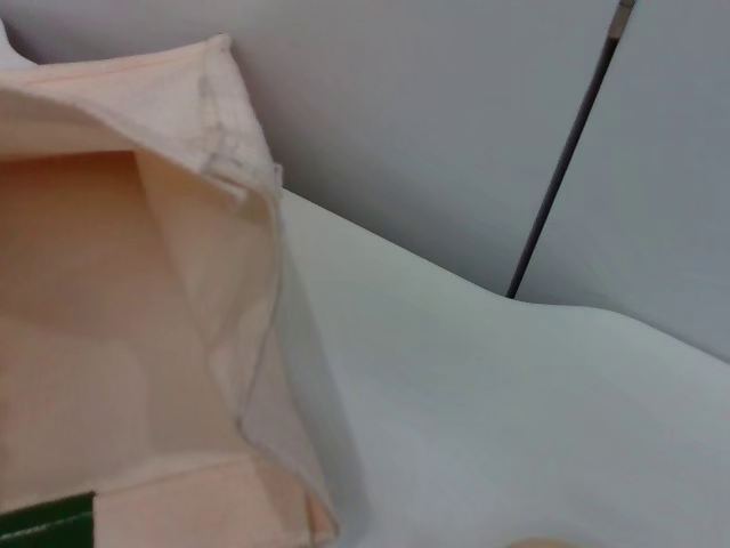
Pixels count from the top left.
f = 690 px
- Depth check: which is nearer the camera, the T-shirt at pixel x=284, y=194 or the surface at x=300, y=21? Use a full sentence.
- The camera can't see the T-shirt from here.
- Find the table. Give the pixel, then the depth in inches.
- x=479, y=412, 10.9 in
